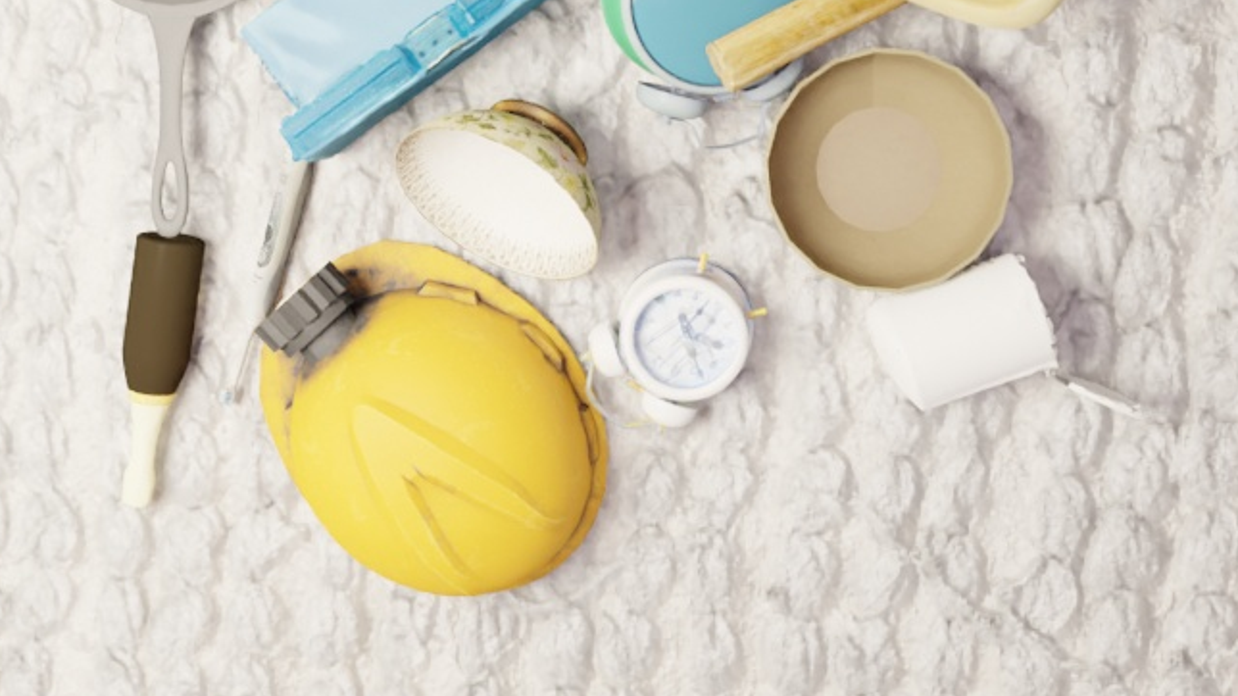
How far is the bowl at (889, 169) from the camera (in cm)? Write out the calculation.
Opposite edges: (765, 169), (1012, 169)
Actual span parallel to the image plane ≈ 15.6 cm
Span in pixels = 1012 - 765 = 247 px
Focal length ≈ 1760 px
Distance from the camera = focal length * actual span / span in pixels = 1760 * 15.6 / 247 = 111.2 cm
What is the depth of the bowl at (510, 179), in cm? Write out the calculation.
Opposite edges: (401, 187), (594, 188)
Actual span parallel to the image plane ≈ 12.2 cm
Span in pixels = sqrt((594 - 401)^2 + (188 - 187)^2) = 193 px
Distance from the camera = focal length * actual span / span in pixels = 1760 * 12.2 / 193 = 111.3 cm
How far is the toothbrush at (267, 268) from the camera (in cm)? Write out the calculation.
Opposite edges: (300, 161), (234, 403)
Actual span parallel to the image plane ≈ 16.7 cm
Span in pixels = sqrt((300 - 234)^2 + (403 - 161)^2) = 251 px
Distance from the camera = focal length * actual span / span in pixels = 1760 * 16.7 / 251 = 117.1 cm
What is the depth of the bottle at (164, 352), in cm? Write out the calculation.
Opposite edges: (171, 235), (138, 507)
Actual span parallel to the image plane ≈ 18.2 cm
Span in pixels = sqrt((171 - 138)^2 + (507 - 235)^2) = 274 px
Distance from the camera = focal length * actual span / span in pixels = 1760 * 18.2 / 274 = 116.9 cm
